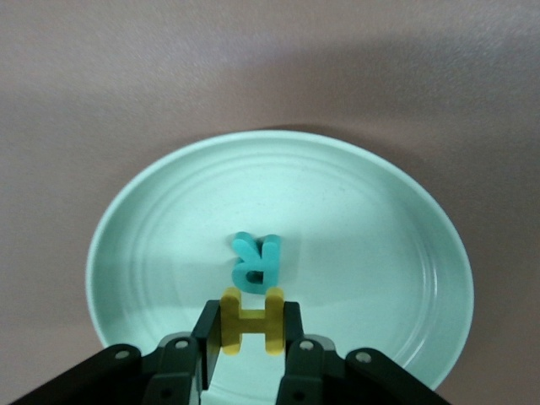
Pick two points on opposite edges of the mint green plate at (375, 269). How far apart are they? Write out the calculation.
Actual size ≈ 17.8 cm
Opposite edges: (97, 227), (470, 272)
Size in the image = √((470 − 97)² + (272 − 227)²) = 376 px
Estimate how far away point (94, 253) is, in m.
0.162
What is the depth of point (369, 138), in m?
0.160
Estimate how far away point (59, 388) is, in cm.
9.2
